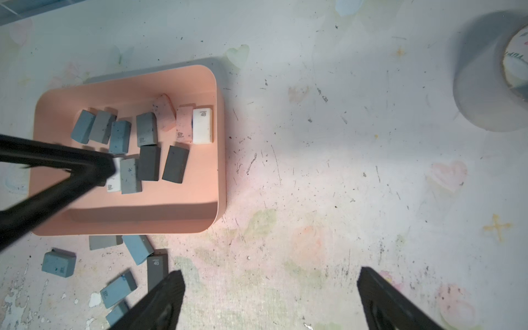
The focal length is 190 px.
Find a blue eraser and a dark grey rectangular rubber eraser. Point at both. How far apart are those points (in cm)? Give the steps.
Blue eraser: pixel (136, 242), depth ≈ 25.5 cm
Dark grey rectangular rubber eraser: pixel (178, 154), depth ≈ 25.7 cm
Difference across the image ≈ 12.7 cm
Depth difference = 25.7 − 25.5 = 0.2 cm
Straight-line distance = √(difference across the image² + depth difference²) = √(12.7² + 0.2²) = 12.7 cm
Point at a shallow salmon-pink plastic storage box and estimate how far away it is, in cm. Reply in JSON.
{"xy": [171, 208], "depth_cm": 26.0}
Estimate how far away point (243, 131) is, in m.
0.26
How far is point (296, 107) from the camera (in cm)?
24.7
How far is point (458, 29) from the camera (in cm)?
22.5
